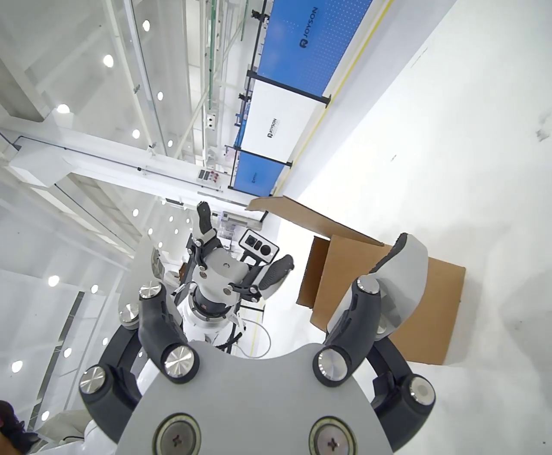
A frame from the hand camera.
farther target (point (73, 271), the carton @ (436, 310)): point (73, 271)
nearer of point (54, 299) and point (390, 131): point (390, 131)
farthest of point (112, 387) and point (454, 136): point (454, 136)
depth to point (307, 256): 49.5 cm
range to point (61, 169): 275.6 cm
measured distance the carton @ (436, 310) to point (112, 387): 20.3 cm
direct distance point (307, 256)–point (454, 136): 36.2 cm
